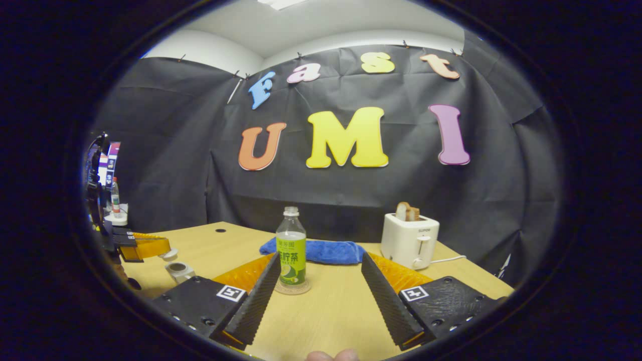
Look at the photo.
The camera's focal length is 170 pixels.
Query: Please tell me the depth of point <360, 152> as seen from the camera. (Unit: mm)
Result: ~635 millimetres
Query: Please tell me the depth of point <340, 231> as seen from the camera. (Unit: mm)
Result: ~638 millimetres
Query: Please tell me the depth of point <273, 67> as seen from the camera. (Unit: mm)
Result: ~1029 millimetres
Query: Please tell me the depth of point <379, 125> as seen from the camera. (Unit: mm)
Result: ~621 millimetres
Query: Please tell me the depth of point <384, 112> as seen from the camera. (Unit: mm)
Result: ~621 millimetres
